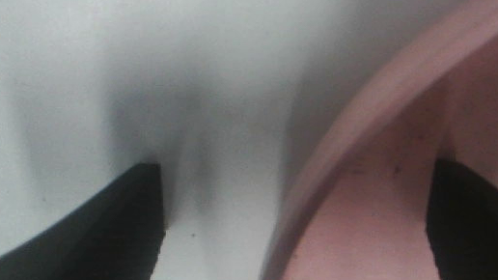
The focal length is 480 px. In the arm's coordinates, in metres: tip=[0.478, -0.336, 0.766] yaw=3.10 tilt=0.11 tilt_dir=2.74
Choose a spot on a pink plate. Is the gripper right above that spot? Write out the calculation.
Pink plate: pixel (372, 110)
Going straight down, the gripper lands at: (294, 193)
Error right in the image ≈ 0.018 m
Error up in the image ≈ 0.023 m
Image right, in the arm's axes = (cos(yaw), sin(yaw)) = (cos(3.10), sin(3.10)) = (-0.999, 0.042)
Image up, in the arm's axes = (-sin(yaw), cos(yaw)) = (-0.042, -0.999)
Move = error right * image right + error up * image up = 0.018 * (-0.999, 0.042) + 0.023 * (-0.042, -0.999) = (-0.019, -0.022) m
Goal = tip + move = (0.478, -0.336) + (-0.019, -0.022) = (0.459, -0.358) m
Distance to move = sqrt((-0.019)^2 + (-0.022)^2) = 0.029 m
Lined up (within 0.02 m)? 0.029 >= 0.02, so no
